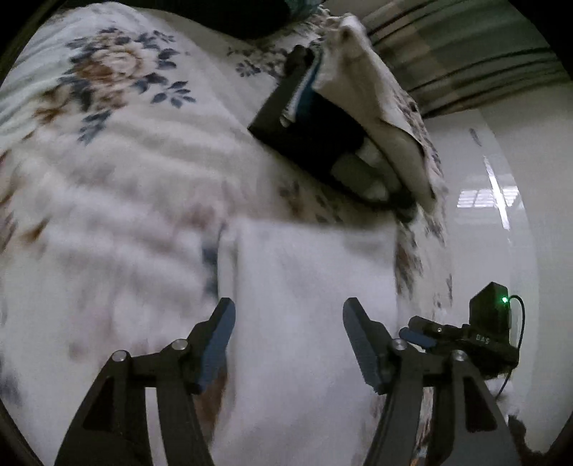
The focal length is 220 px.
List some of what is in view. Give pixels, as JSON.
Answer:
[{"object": "plain white cloth", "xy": [307, 286]}, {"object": "glossy white floor", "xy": [494, 200]}, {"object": "floral bedspread", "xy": [118, 143]}, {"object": "folded cream cloth", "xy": [372, 82]}]

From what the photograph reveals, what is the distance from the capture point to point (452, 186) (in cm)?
83.3

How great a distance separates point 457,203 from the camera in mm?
791

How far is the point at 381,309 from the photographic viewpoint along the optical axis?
0.789 feet

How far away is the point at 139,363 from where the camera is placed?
0.060m

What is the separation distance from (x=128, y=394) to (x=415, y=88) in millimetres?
1450

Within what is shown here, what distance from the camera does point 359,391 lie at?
0.199 metres

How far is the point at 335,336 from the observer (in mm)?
191

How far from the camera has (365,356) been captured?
0.080 meters

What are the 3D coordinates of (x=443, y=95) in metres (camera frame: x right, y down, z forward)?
(0.899, -0.842, 0.806)

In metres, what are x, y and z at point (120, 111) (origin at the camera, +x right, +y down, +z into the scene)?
(-0.179, -0.139, 0.152)

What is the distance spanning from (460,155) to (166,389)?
52.55 inches

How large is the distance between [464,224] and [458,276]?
240 millimetres

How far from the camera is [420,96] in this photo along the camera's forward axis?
2.903ft
